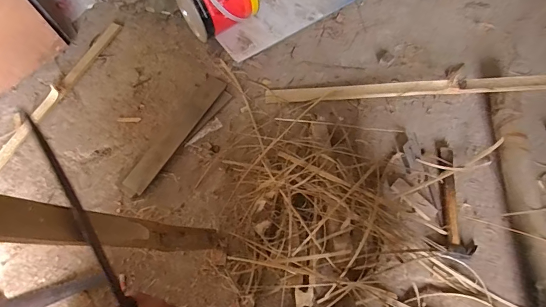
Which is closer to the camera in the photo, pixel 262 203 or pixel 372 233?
pixel 372 233

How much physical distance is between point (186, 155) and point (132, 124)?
0.164 meters

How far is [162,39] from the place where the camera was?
0.969 m

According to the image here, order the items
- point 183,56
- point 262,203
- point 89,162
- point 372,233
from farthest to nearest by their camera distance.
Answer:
point 183,56, point 89,162, point 262,203, point 372,233

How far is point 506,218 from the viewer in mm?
737

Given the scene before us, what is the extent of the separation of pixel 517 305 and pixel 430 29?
67.9 cm

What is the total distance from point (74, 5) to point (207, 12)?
0.451 metres

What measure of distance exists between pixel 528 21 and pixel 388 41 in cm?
39.4

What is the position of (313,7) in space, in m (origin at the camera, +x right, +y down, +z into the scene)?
(0.112, -0.405, 1.000)

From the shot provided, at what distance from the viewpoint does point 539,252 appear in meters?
0.673

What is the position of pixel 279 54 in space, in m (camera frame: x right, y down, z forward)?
(0.016, -0.257, 0.939)

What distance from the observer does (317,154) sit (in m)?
0.737

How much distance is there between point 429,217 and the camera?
749 mm

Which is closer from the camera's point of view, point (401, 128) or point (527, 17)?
point (401, 128)

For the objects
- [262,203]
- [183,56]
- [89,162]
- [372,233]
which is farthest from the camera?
[183,56]

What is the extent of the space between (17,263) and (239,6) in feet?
2.424

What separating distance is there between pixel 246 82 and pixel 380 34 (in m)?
0.387

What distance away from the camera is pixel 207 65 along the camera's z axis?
36.43 inches

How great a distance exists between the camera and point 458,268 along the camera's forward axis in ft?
2.357

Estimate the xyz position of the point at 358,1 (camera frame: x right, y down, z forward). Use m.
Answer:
(0.238, -0.425, 1.008)

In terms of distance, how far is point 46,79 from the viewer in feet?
3.040

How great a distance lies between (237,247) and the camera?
2.408ft

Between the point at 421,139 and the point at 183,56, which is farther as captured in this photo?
the point at 183,56
